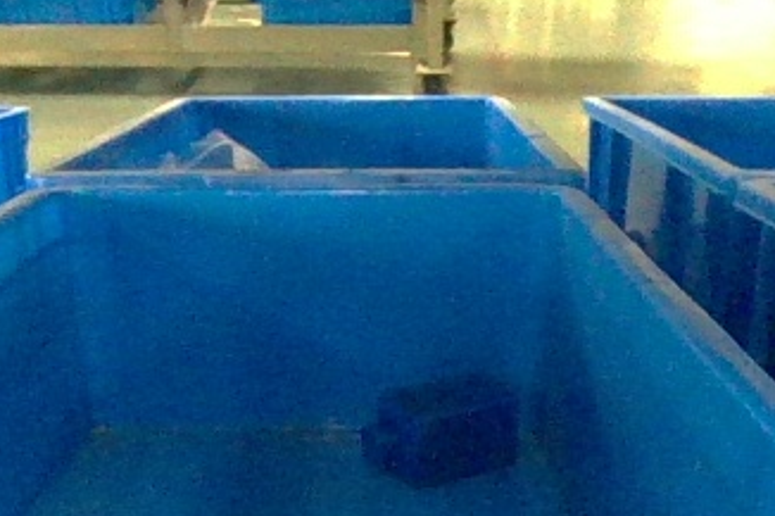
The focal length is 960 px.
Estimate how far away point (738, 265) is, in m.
0.573
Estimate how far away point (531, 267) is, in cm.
56.2
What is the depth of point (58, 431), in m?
0.550
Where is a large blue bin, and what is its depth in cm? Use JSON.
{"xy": [367, 139], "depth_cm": 97.8}
